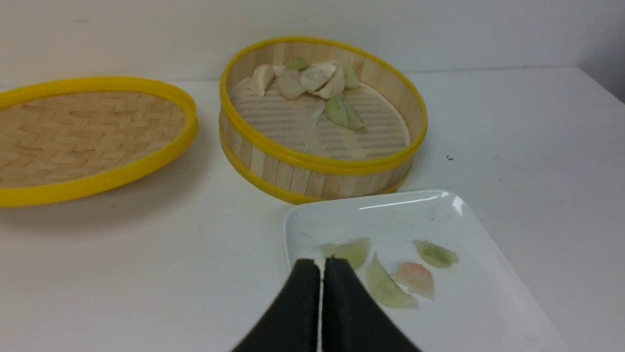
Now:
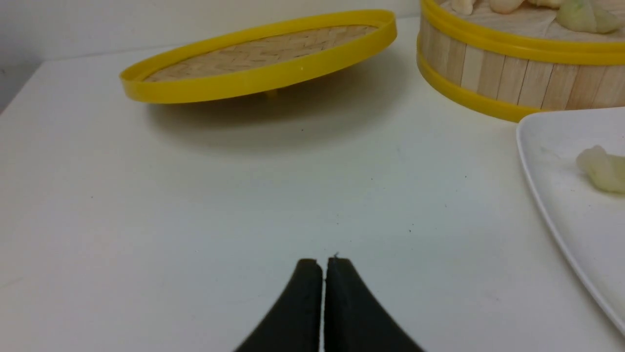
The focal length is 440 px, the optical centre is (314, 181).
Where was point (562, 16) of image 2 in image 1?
[327, 110]
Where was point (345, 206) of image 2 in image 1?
[149, 288]
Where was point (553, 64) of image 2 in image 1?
[311, 171]
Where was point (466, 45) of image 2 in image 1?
[252, 145]
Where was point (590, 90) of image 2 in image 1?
[335, 187]
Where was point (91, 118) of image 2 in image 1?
out of view
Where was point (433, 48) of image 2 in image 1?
[230, 135]
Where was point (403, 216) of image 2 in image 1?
[195, 294]
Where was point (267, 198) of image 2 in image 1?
[76, 283]
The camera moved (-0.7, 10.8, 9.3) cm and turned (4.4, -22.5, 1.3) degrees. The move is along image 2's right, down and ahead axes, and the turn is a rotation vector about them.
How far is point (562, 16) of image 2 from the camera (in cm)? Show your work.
Match in image 1: (327, 110)
Lens distortion: small
With the camera's turn undone = (327, 110) rotated by (-4.4, 22.5, -1.3) degrees = (509, 137)
Disparity in y = 137 − 16 = 121 px
Pixels from centre = 137 − 181 = -44 px
Depth = (focal length × move down − pixels from centre × move ahead) / disparity = (440 × 10.8 − (-44) × 9.3) / 121 = (4752 − (-409.2)) / 121 = 5161.2 / 121 = 42.7 cm
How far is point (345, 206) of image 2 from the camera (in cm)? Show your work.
Match in image 1: (149, 288)
Lens distortion: small
With the camera's turn undone = (149, 288) rotated by (-4.4, 22.5, -1.3) degrees = (330, 319)
Disparity in y = 319 − 206 = 113 px
Pixels from centre = 319 − 181 = 138 px
Depth = (focal length × move down − pixels from centre × move ahead) / disparity = (440 × 10.8 − 138 × 9.3) / 113 = (4752 − 1283.4) / 113 = 3468.6 / 113 = 30.7 cm
